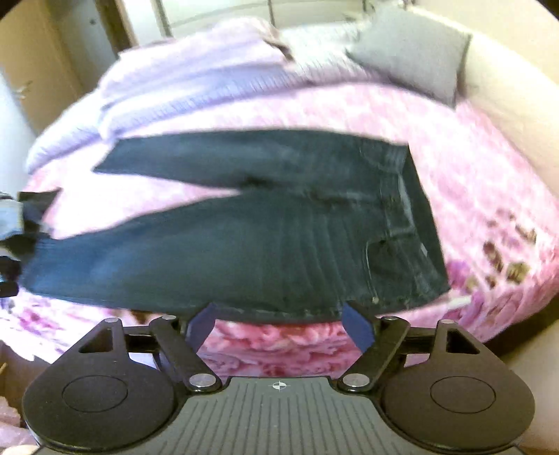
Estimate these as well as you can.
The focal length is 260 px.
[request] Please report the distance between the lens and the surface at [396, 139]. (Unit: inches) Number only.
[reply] 23.1
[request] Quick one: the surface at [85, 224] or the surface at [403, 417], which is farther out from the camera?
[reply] surface at [85, 224]
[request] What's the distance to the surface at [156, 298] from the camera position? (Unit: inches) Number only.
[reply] 15.9
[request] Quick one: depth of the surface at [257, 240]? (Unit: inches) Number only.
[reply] 17.6
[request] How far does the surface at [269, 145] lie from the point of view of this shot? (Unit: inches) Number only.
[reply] 24.6
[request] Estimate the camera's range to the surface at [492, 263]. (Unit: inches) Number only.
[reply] 13.8
